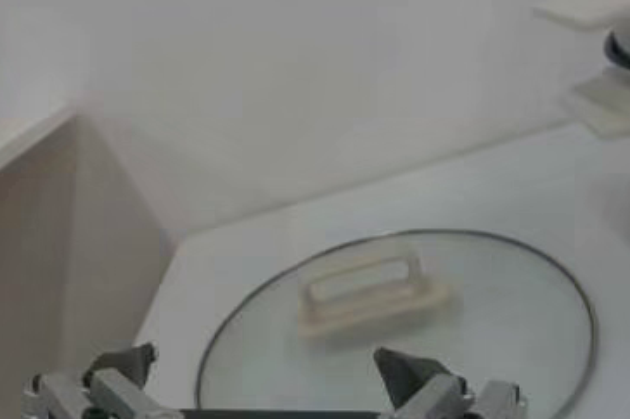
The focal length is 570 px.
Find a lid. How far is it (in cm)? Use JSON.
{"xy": [456, 296], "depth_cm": 42.2}
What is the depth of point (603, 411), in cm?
29.9
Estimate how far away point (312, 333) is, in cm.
39.6
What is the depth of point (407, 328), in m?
0.408
